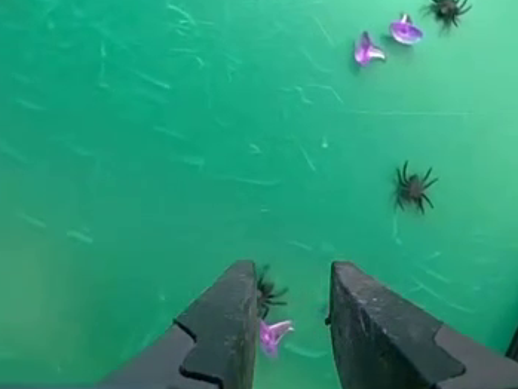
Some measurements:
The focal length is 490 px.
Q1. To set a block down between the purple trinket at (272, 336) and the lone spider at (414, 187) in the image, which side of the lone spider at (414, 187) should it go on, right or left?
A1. left

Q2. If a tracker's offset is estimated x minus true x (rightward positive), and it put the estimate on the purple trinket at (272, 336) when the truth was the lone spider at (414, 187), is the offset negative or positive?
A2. negative

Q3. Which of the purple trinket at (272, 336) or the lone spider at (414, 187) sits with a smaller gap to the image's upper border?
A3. the lone spider

